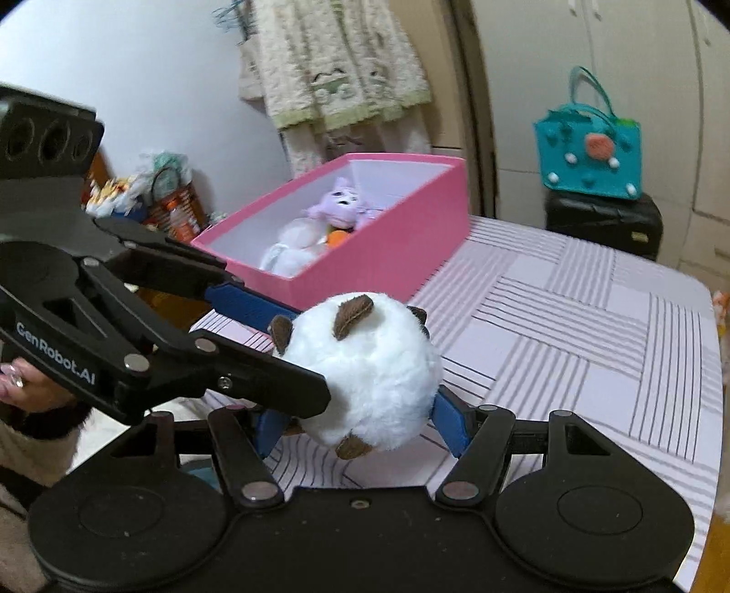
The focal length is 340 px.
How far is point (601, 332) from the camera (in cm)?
26.5
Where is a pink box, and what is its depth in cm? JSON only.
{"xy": [391, 256], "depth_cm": 32.0}
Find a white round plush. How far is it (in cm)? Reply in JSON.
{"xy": [383, 373], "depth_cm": 12.3}
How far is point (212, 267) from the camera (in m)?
0.168
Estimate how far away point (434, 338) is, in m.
0.313
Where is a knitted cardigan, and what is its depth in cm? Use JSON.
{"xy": [338, 62], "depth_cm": 80.2}
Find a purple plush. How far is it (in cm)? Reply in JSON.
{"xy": [341, 206], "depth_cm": 42.1}
